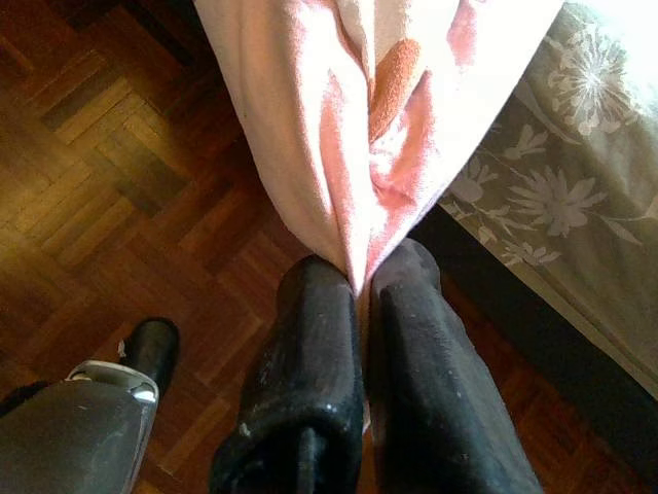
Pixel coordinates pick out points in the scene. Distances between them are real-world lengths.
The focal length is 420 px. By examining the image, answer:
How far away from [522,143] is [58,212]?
2.070ft

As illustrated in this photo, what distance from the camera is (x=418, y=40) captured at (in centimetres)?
8.6

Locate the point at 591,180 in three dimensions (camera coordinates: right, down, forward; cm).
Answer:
(26.1, -6.3, 39.7)

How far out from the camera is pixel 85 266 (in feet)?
2.036

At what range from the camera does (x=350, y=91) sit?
3.19 inches

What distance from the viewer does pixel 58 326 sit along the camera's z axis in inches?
23.85

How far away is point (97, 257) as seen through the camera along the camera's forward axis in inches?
24.63

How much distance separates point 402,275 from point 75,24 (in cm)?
76.7

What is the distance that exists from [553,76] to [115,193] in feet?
1.952

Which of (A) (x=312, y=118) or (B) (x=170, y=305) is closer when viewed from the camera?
(A) (x=312, y=118)

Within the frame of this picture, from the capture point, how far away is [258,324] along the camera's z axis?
689 millimetres

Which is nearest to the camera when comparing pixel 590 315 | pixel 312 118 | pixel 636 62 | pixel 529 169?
pixel 312 118

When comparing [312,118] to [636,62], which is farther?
[636,62]

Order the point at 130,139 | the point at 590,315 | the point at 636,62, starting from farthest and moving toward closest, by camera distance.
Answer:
the point at 130,139 → the point at 590,315 → the point at 636,62

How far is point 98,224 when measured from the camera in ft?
2.059

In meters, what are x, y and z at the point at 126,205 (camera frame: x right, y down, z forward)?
(-0.305, -0.062, 0.639)

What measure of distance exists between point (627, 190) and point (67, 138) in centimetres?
72.4

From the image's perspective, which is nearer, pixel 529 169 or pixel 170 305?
pixel 529 169

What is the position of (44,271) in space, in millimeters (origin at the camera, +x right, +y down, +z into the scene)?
(-409, 37, 607)

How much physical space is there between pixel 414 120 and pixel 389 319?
0.146 feet

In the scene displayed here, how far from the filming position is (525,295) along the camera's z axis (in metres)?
0.601

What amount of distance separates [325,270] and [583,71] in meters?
0.376

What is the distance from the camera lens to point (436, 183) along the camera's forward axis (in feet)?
0.280
